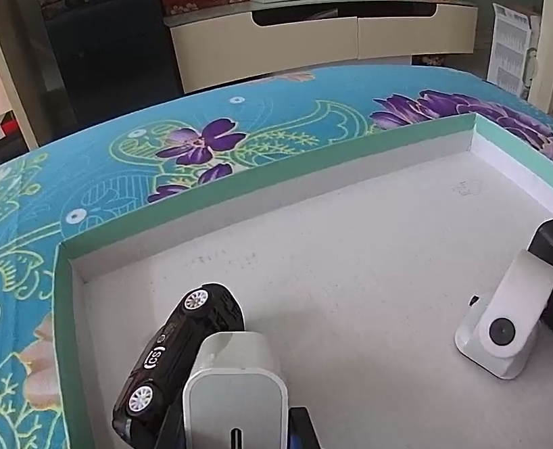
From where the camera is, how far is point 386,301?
186 mm

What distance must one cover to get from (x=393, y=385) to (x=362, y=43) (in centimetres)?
148.7

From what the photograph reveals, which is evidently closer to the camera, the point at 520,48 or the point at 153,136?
the point at 153,136

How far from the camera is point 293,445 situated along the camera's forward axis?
92 millimetres

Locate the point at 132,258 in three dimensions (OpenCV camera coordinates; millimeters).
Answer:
(-78, 17, 217)

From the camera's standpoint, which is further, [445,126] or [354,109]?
[354,109]

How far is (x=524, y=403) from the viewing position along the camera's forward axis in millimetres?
138

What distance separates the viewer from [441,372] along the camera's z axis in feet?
0.507

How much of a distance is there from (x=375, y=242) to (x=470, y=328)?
0.239 feet

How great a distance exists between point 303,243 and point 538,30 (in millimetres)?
1678

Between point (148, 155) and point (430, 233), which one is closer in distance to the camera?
point (430, 233)

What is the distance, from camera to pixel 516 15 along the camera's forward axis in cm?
129.4

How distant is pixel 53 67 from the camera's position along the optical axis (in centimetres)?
123.9

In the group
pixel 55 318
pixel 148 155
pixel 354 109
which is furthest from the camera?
pixel 354 109

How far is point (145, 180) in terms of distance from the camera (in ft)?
0.918

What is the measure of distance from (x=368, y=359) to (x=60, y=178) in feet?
0.854

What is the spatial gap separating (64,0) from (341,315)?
1.137 meters

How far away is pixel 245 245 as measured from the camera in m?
0.222

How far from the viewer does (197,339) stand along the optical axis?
5.70 inches

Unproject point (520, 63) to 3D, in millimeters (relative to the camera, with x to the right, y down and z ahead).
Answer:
(980, -694, 1387)

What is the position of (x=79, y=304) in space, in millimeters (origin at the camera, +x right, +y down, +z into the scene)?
(-99, 38, 189)

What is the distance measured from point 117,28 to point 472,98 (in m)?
1.000

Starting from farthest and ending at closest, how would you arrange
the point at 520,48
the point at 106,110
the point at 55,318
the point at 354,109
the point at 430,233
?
the point at 520,48 → the point at 106,110 → the point at 354,109 → the point at 430,233 → the point at 55,318
